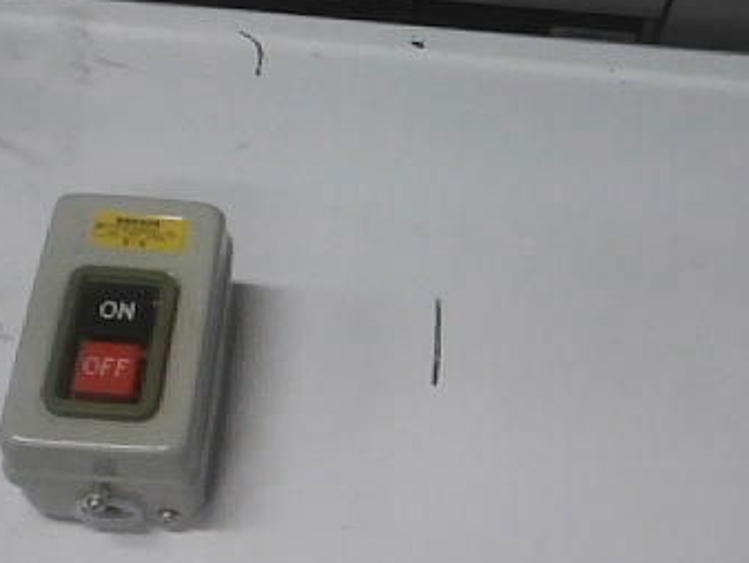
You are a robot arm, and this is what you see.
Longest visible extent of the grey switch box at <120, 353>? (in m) I'd put the grey switch box at <120, 353> at 0.106 meters.
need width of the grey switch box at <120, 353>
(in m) About 0.061 meters, judging by the image.
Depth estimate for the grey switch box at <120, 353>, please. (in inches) I'd estimate 12.7 inches.
